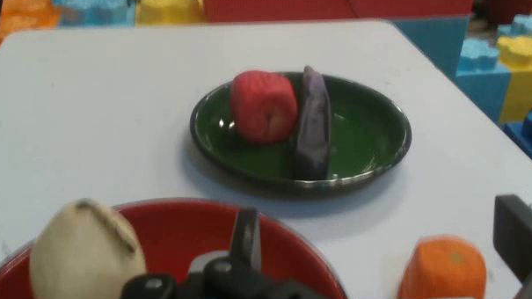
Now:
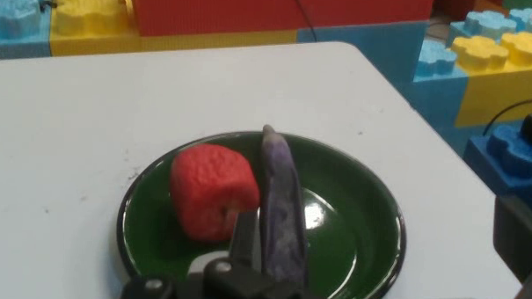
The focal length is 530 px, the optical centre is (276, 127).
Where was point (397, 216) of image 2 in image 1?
[406, 128]
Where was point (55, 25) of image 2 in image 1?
[139, 15]
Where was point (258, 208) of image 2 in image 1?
[296, 117]
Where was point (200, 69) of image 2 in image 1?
[257, 37]
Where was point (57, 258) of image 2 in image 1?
[146, 146]
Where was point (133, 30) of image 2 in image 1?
[203, 19]
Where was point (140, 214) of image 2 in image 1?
[206, 119]
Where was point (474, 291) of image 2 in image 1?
[466, 184]
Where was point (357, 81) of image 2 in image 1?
[390, 49]
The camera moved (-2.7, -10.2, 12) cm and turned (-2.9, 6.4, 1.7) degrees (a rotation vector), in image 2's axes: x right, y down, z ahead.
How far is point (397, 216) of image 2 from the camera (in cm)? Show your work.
Match in image 1: (406, 128)
Lens distortion: small
Without the rotation = (406, 128) rotated by (2.9, -6.4, -1.7) degrees = (344, 98)
Disparity in y = 98 - 216 = -118 px
Pixels from centre = 98 - 127 = -29 px
Depth = (focal length * move down - pixels from centre * move ahead) / disparity = (530 * (-10.2) - (-29) * 12) / (-118) = (-5406 - (-348)) / (-118) = -5058 / (-118) = 42.9 cm
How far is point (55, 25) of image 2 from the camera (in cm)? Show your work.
Match in image 1: (139, 15)
Lens distortion: small
Without the rotation = (139, 15) rotated by (2.9, -6.4, -1.7) degrees = (68, -13)
Disparity in y = -13 - 25 = -38 px
Pixels from centre = -13 - 127 = -140 px
Depth = (focal length * move down - pixels from centre * move ahead) / disparity = (530 * (-10.2) - (-140) * 12) / (-38) = (-5406 - (-1680)) / (-38) = -3726 / (-38) = 98.1 cm
